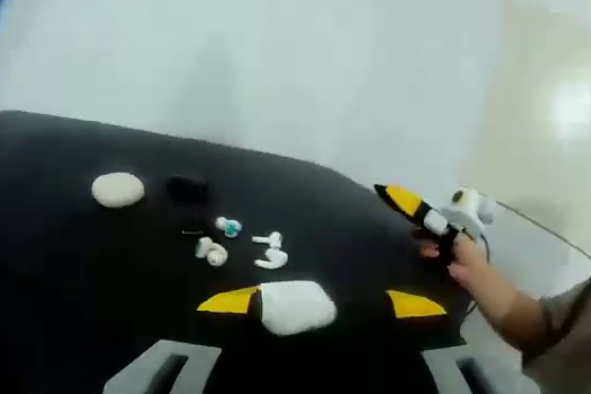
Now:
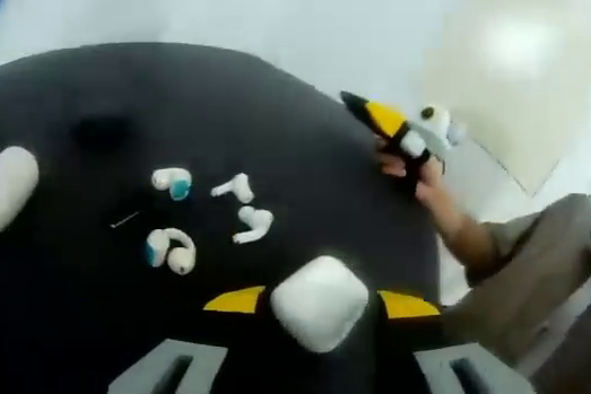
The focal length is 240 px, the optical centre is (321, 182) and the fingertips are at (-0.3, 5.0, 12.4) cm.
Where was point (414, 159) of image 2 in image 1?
[441, 238]
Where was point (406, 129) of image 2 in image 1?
[426, 208]
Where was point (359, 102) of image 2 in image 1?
[382, 188]
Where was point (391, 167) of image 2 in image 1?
[425, 250]
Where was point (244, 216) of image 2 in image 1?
[268, 253]
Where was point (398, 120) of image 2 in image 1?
[415, 200]
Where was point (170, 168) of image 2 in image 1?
[227, 217]
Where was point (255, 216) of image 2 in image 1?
[275, 254]
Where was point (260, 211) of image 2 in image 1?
[280, 252]
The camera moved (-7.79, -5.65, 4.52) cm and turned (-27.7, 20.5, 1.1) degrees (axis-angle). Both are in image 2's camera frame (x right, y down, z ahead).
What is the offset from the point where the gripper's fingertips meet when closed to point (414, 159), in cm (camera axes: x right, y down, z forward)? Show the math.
Match in image 1: (441, 238)
Lens distortion: too large to triangulate
Depth by eye ≈ 31.3 cm
Right of the camera ≈ 12.7 cm
Down from the camera ≈ -3.2 cm
From the fingertips = (right, down, depth) - fingertips = (12.7, -3.2, 31.3) - (-0.3, 5.0, 12.4) = (13.0, -8.2, 18.9) cm
If I closed now, would that point be between the fingertips? no
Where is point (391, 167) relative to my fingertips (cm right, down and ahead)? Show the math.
Match in image 1: (425, 250)
Lens distortion: too large to triangulate
Depth by eye ≈ 33.6 cm
Right of the camera ≈ 10.1 cm
Down from the camera ≈ -2.2 cm
From the fingertips = (right, down, depth) - fingertips = (10.1, -2.2, 33.6) - (-0.3, 5.0, 12.4) = (10.4, -7.2, 21.2) cm
If I closed now, would that point be between the fingertips? no
